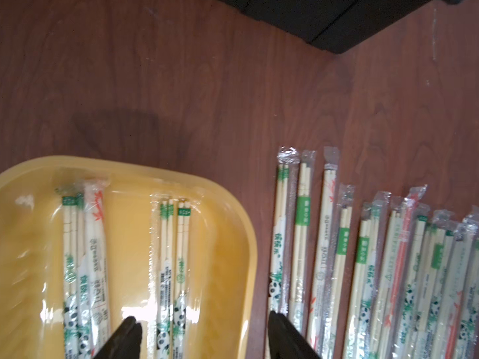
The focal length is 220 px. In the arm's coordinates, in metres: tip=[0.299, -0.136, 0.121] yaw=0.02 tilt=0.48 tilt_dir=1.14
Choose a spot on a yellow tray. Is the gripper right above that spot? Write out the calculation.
Yellow tray: pixel (4, 341)
Where the gripper would land: (181, 249)
Error right in the image: about -0.122 m
Error up in the image: about -0.045 m
Image right, in the arm's axes = (cos(yaw), sin(yaw)) = (cos(0.02), sin(0.02)) = (1.000, 0.020)
Image up, in the arm's axes = (-sin(yaw), cos(yaw)) = (-0.020, 1.000)
Move = error right * image right + error up * image up = -0.122 * (1.000, 0.020) + (-0.045) * (-0.020, 1.000) = (-0.121, -0.047) m
Goal = tip + move = (0.299, -0.136) + (-0.121, -0.047) = (0.178, -0.183) m
Distance to move = sqrt((-0.121)^2 + (-0.047)^2) = 0.130 m
Lined up (within 0.02 m)? 0.130 >= 0.02, so no
